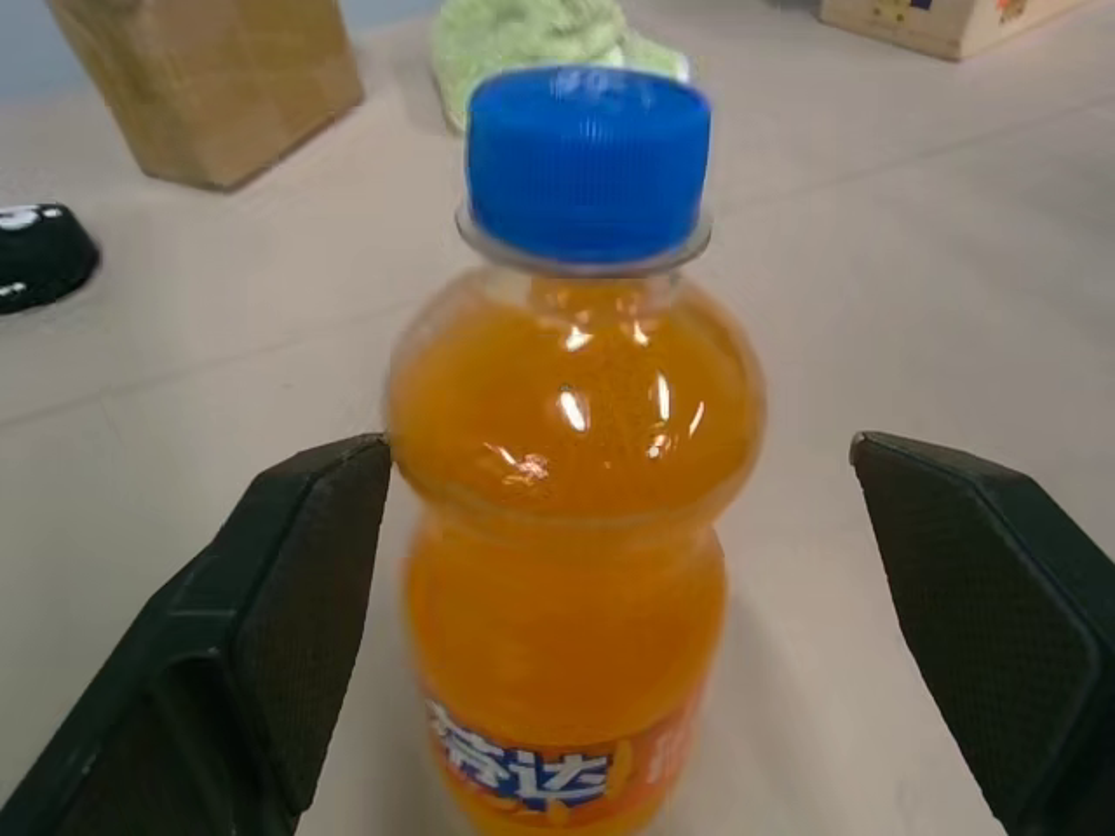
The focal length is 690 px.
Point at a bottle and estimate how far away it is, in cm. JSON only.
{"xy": [575, 396], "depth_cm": 8.3}
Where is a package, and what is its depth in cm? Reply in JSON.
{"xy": [215, 86], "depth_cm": 34.5}
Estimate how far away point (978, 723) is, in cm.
7.2
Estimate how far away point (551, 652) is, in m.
0.103
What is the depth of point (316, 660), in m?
0.073
